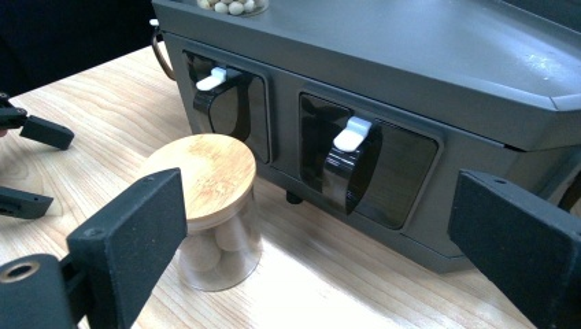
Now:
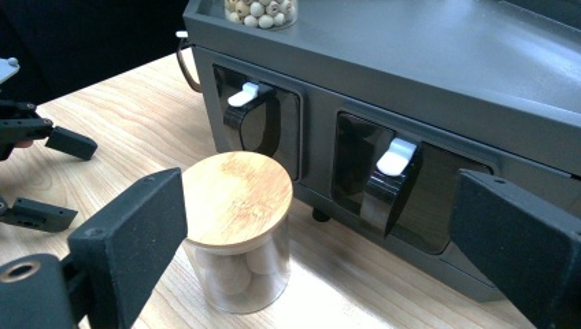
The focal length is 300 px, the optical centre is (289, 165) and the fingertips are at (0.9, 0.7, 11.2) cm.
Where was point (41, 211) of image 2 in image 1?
[15, 198]
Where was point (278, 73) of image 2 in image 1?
[244, 57]
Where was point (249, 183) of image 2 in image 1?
[215, 163]
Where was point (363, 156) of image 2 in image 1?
[330, 138]
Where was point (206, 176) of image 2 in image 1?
[173, 157]
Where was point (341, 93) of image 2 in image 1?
[303, 75]
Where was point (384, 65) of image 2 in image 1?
[344, 47]
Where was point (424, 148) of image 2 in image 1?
[379, 126]
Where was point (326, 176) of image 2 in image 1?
[295, 157]
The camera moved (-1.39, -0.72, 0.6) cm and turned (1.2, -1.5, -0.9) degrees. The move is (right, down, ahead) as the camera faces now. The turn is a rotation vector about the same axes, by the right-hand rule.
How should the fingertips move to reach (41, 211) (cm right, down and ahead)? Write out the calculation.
Match in image 1: (15, 198)
Lens distortion: small
Without the rotation = (15, 198) rotated by (-1.2, 1.5, 0.9) degrees = (28, 199)
Shift in x = 28 - 41 = -13 px
Pixels from centre = 28 - 289 = -261 px
Depth = (focal length * move right - pixels from centre * move ahead) / shift = (300 * (-1.39) - (-261) * 0.6) / (-13) = (-417 - (-156.6)) / (-13) = -260.4 / (-13) = 20.0 cm
Right of the camera: about -16.7 cm
Down from the camera: about 3.1 cm
From the fingertips = (right, down, depth) - fingertips = (-16.7, 3.1, 20.0) - (0.9, 0.7, 11.2) = (-17.6, 2.4, 8.8) cm
Between the fingers? no
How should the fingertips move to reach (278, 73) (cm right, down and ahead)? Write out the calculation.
Match in image 1: (244, 57)
Lens distortion: small
Without the rotation = (244, 57) rotated by (-1.2, 1.5, 0.9) degrees = (254, 64)
Shift in x = 254 - 278 = -24 px
Pixels from centre = 254 - 289 = -35 px
Depth = (focal length * move right - pixels from centre * move ahead) / shift = (300 * (-1.39) - (-35) * 0.6) / (-24) = (-417 - (-21)) / (-24) = -396 / (-24) = 16.5 cm
Right of the camera = (x - centre x) * depth / focal length = (278 - 289) * 16.5 / 300 = -0.6 cm
Down from the camera = (y - centre y) * depth / focal length = (73 - 165) * 16.5 / 300 = -5.1 cm
From the fingertips = (right, down, depth) - fingertips = (-0.6, -5.1, 16.5) - (0.9, 0.7, 11.2) = (-1.5, -5.8, 5.3) cm
Between the fingers? no
